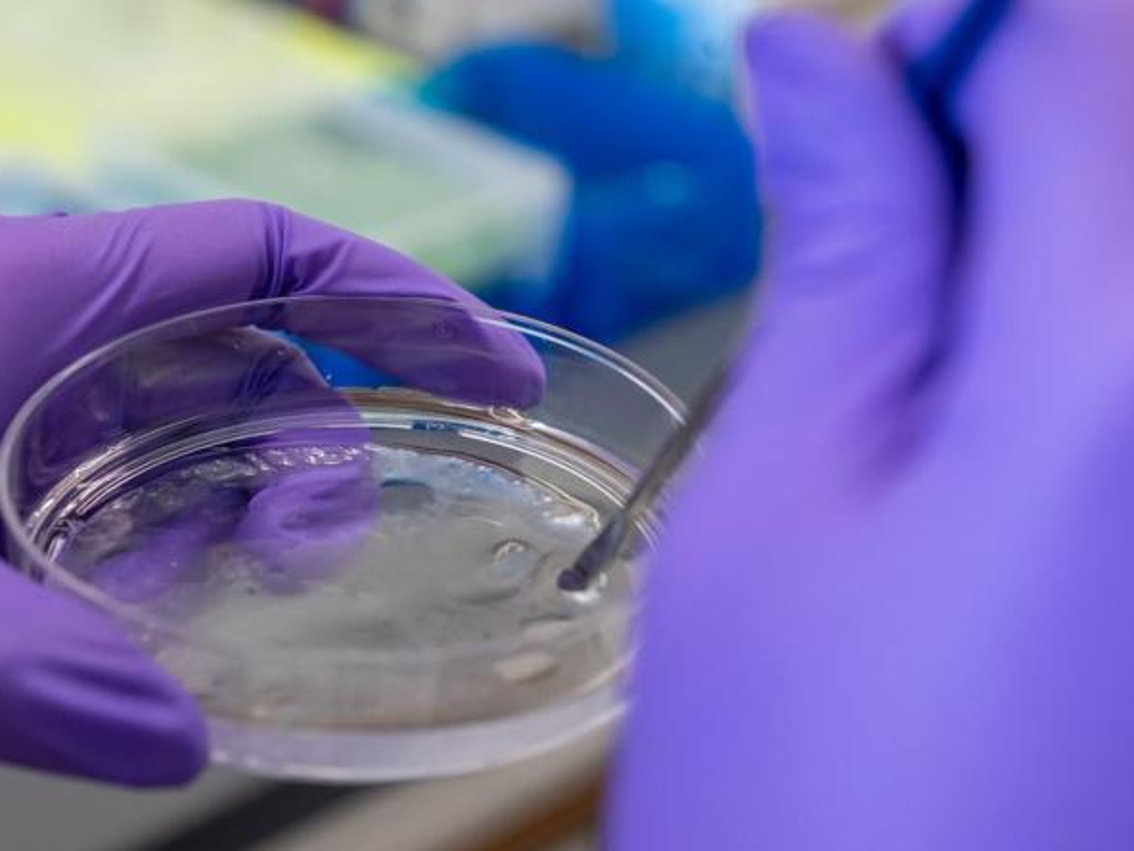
Give me a length estimate for the petri dish rim located at 253,305.
=> 3.4 in
Tell me if the clear petri dish located at 347,522 would slide into a 2.5 in opening without touching the sides. Write 1 for yes and 0 for no.
=> 0
What's the distance between the clear petri dish located at 347,522 and the petri dish rim located at 253,305?
=> 1.3 in
